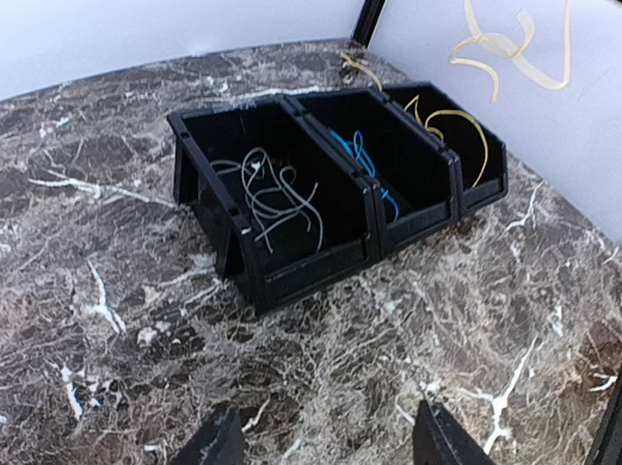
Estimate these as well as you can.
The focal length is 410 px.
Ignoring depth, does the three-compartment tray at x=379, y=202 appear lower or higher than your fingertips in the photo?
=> Higher
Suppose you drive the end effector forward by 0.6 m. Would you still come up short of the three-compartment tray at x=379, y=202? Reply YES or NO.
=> NO
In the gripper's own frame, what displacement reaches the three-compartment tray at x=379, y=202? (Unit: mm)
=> Right: 45 mm, down: 42 mm and forward: 246 mm
